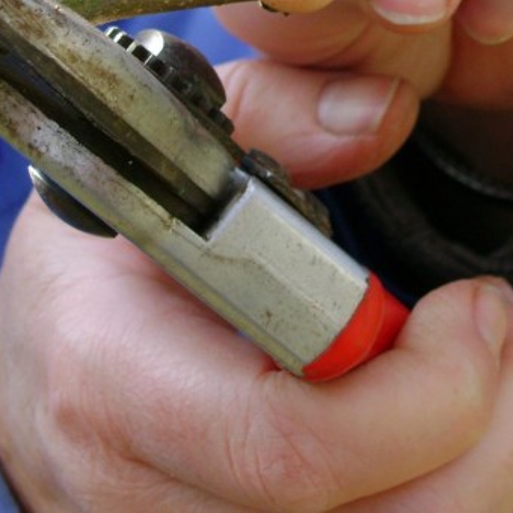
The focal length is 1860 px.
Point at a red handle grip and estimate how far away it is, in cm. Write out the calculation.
Pixel: (361, 334)
Opposite edges: (316, 380), (396, 299)
Apparent size = sqrt((396 - 316)^2 + (380 - 299)^2) = 114 px
Physical size: about 1.7 cm
Depth = focal length * physical size / apparent size = 1860 * 1.7 / 114 = 27.7 cm
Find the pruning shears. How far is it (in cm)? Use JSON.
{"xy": [139, 151], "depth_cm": 26.1}
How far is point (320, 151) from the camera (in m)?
0.341
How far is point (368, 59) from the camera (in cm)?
36.0
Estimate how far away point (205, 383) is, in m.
0.287
